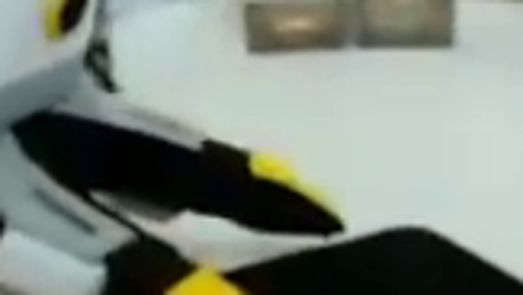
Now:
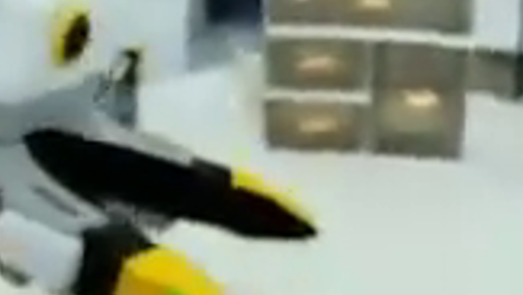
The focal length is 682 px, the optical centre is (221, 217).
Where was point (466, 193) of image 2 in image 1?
[461, 82]
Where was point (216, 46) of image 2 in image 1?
out of view
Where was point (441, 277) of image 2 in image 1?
[443, 156]
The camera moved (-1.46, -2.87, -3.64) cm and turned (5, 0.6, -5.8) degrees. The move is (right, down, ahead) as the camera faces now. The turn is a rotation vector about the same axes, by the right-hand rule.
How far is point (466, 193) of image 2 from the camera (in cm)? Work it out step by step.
Same point in image 1: (461, 82)
Lens distortion: too large to triangulate
Depth by eye ≈ 62.9 cm
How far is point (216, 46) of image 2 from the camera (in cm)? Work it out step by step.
Same point in image 1: out of view, so can't triangulate
Depth by eye ≈ 660.8 cm
